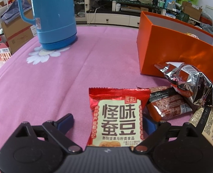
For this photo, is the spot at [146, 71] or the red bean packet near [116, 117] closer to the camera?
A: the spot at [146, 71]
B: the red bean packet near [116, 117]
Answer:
B
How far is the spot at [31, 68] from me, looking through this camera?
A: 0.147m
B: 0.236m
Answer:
B
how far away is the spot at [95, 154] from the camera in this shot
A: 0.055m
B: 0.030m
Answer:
A
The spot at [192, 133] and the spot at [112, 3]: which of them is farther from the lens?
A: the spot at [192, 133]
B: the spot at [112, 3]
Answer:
B
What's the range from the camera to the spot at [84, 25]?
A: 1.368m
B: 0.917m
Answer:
A
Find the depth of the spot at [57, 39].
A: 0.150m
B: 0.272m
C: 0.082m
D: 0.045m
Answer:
B
